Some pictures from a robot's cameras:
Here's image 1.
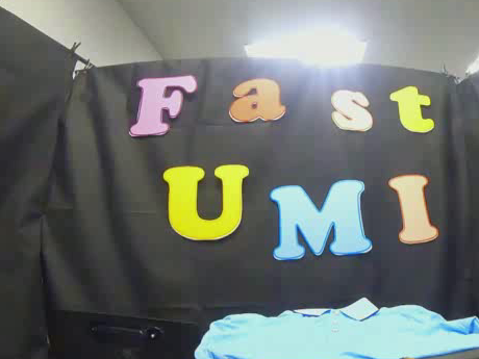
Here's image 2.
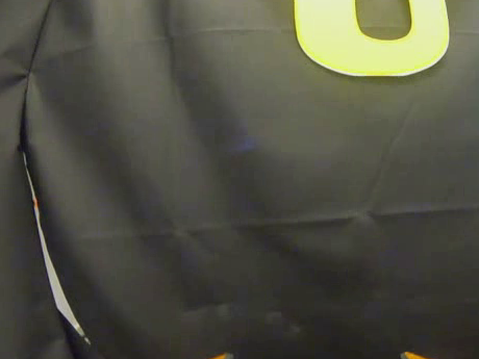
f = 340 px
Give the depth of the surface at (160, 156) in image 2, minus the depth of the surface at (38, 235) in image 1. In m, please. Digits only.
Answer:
-0.51
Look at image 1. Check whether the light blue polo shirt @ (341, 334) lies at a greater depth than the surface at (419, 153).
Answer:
Nope.
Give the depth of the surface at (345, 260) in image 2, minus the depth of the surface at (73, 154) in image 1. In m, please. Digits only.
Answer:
-0.70
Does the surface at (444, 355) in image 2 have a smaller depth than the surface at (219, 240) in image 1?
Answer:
Yep.
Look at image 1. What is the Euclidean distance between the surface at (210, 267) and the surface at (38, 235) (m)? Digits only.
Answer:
0.66
